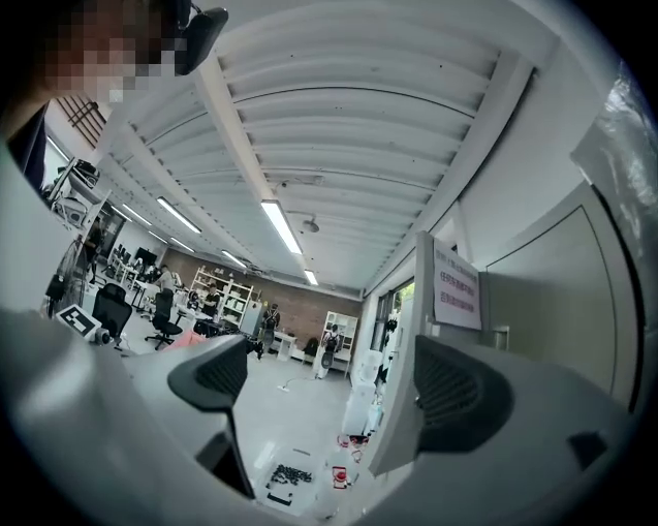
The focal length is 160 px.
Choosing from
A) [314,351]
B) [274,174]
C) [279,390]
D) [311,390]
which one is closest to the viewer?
[274,174]

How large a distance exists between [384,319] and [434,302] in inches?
143.10

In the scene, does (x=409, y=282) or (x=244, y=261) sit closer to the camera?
(x=409, y=282)

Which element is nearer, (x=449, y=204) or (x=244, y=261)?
(x=449, y=204)

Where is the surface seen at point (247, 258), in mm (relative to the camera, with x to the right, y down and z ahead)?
(-2342, -118, 4174)

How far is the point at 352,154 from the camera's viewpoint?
114.3 cm

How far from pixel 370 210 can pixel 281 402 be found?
328.2 centimetres

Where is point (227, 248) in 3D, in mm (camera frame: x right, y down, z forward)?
(-2939, -420, 4056)

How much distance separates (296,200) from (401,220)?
1.313 m

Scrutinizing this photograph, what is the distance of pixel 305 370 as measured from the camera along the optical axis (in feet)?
12.924

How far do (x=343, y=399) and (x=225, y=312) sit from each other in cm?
434.4

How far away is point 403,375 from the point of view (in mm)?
186

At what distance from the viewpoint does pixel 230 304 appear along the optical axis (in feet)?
14.583

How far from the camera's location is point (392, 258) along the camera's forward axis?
250.9 centimetres

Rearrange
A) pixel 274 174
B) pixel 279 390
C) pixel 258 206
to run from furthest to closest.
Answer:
1. pixel 279 390
2. pixel 258 206
3. pixel 274 174

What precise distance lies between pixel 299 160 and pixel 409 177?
103.1cm

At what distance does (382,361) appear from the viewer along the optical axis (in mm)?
2812

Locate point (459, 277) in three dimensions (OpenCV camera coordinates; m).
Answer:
(0.267, 0.030, 0.266)

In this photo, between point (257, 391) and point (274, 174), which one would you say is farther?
point (257, 391)

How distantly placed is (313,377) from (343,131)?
484.0 cm

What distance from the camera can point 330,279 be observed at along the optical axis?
485.8 centimetres

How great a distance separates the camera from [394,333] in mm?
2733

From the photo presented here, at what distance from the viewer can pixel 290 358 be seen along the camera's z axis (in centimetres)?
454.1
